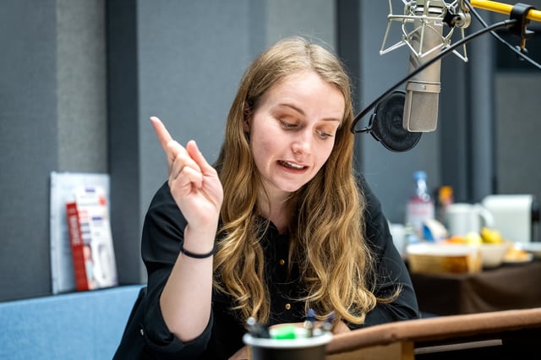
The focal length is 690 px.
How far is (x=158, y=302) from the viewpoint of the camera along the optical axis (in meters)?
1.15

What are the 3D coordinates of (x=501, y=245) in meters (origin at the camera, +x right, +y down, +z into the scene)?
(0.97, 0.27, 2.88)

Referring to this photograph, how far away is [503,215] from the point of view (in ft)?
11.6

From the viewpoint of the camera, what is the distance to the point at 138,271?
2148 millimetres

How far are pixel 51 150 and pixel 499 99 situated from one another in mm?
4442

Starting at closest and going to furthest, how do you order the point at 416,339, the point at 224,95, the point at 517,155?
the point at 416,339
the point at 224,95
the point at 517,155

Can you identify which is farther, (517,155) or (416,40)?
(517,155)

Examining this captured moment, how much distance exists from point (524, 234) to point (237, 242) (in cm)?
255

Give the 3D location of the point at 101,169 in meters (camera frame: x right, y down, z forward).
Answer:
(-0.53, -0.03, 2.18)

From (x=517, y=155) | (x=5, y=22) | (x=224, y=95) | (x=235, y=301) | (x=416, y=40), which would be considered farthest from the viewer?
(x=517, y=155)

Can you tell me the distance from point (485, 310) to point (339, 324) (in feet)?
4.95

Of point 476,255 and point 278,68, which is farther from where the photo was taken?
point 476,255

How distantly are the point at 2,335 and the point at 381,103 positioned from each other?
0.94m

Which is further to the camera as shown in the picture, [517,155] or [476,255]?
[517,155]

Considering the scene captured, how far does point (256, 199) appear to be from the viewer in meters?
1.46

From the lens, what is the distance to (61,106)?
6.70 ft

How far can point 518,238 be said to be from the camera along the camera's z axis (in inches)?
138

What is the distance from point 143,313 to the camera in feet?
4.31

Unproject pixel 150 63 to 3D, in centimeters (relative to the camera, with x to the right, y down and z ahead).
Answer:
(-38, -37, 218)

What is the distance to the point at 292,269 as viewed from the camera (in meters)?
1.47

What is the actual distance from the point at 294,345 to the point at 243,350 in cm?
61

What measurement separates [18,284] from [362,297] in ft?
3.22

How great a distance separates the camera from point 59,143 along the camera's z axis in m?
2.02
